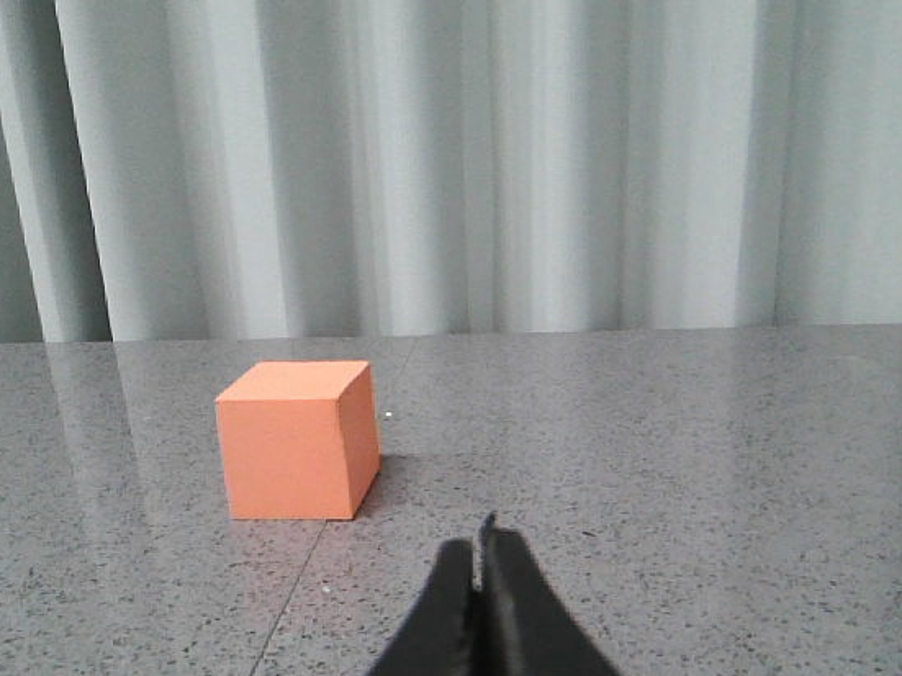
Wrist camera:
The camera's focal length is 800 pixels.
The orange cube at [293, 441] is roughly 8.3 cm across.
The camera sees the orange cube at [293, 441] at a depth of 38.0 cm.
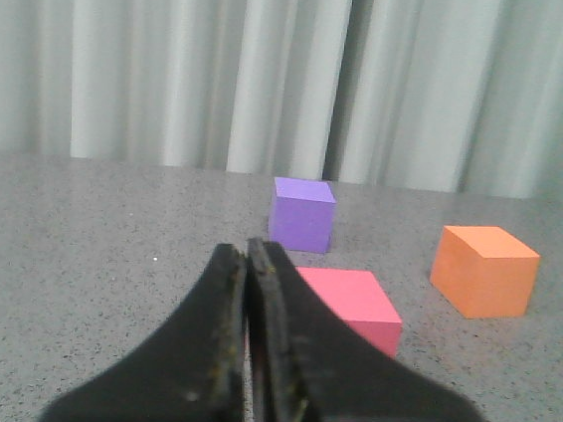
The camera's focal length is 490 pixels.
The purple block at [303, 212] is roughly 6.4 cm across.
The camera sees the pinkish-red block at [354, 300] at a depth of 32.6 cm.
